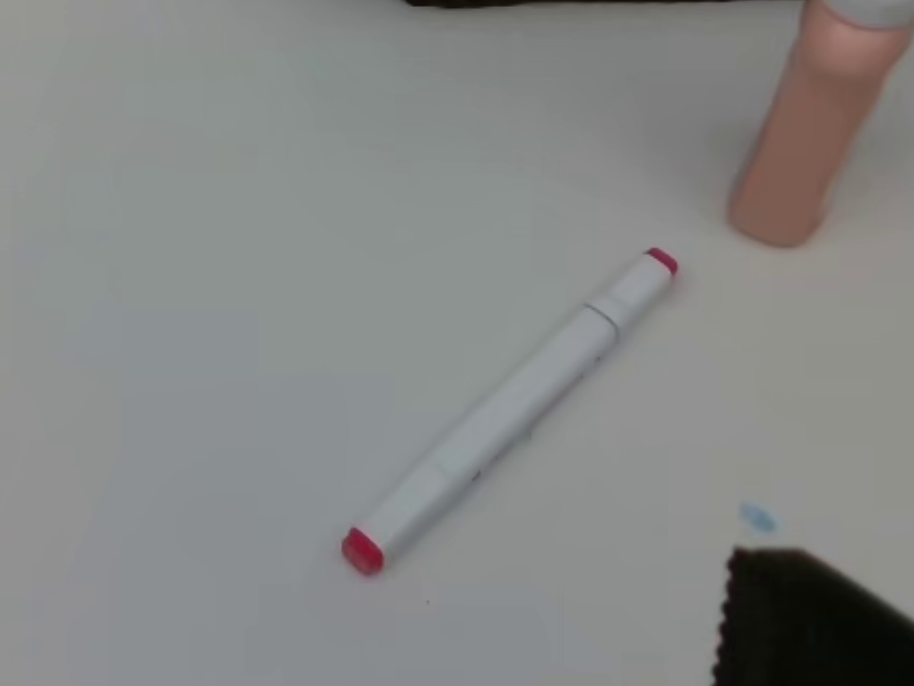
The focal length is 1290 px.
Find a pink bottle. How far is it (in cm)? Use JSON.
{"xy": [859, 18], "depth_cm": 35.6}
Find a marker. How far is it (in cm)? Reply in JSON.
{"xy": [511, 409], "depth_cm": 38.4}
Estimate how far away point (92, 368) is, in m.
0.413
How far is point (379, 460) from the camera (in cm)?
38.6
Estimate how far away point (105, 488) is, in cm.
38.5
